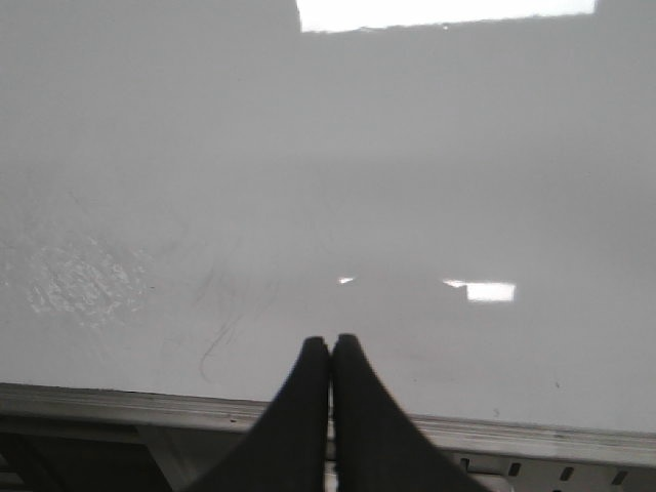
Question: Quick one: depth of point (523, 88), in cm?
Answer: roughly 29.3 cm

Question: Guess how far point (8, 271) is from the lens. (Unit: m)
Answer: roughly 0.342 m

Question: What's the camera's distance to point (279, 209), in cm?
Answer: roughly 31.5 cm

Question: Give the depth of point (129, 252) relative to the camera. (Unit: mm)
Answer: roughly 329 mm

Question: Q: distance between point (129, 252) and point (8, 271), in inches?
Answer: roughly 3.5 in

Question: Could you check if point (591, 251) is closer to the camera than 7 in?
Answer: no

